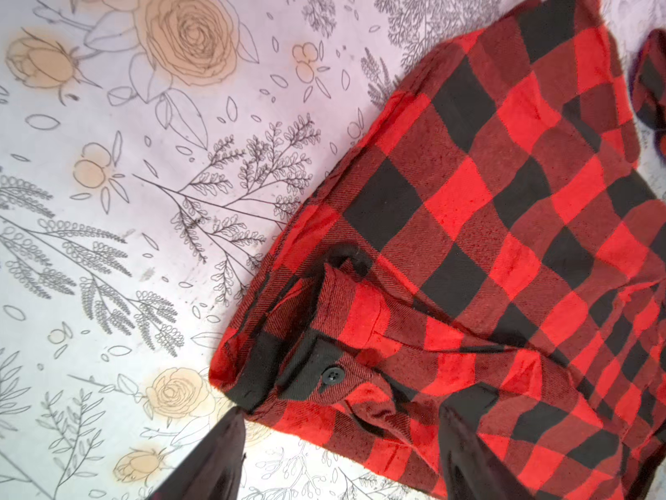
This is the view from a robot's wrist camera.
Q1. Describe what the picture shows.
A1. A red and black checked shirt lies partly folded on a white surface printed with flowers and leaves, with two dark gripper fingers at the bottom edge.

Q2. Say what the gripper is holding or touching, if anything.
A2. The gripper doesn't appear to be holding anything, though its fingers are over or near the checked fabric.

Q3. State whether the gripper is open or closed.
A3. The gripper is open, with its two dark fingers spread apart.

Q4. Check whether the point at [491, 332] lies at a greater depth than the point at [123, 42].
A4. Yes.

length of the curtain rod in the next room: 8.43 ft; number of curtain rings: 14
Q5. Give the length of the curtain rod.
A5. 8.43 ft

